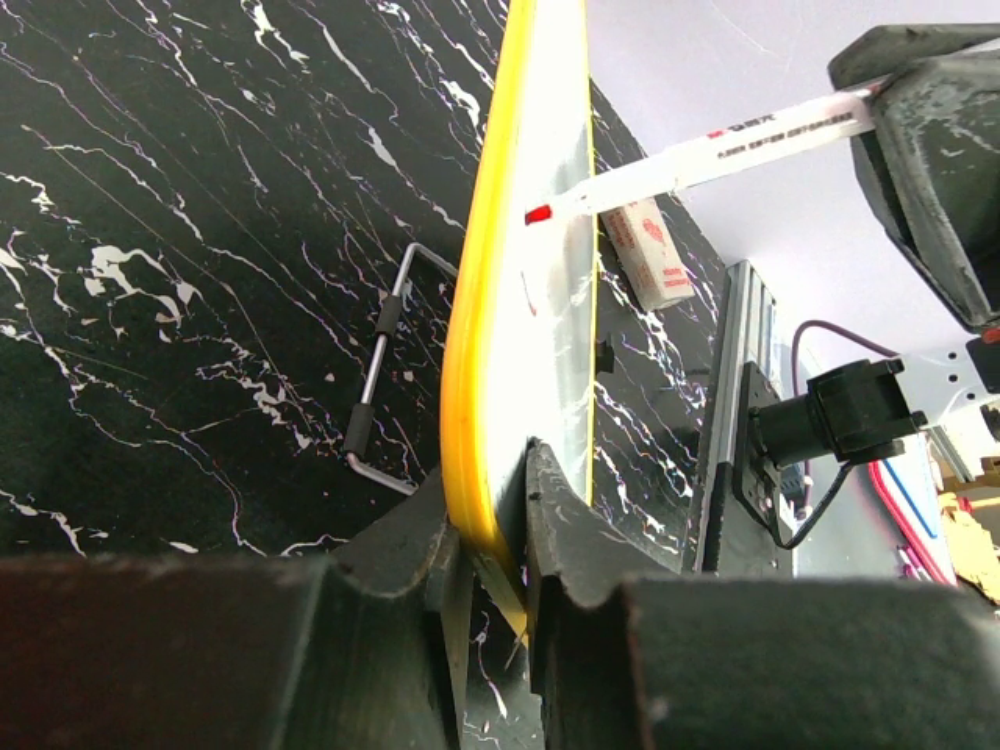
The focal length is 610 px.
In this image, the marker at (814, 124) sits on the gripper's right.
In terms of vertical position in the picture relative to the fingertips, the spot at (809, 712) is further down.
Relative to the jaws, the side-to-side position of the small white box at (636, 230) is 121 mm right.
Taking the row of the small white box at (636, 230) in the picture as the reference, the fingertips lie below it.
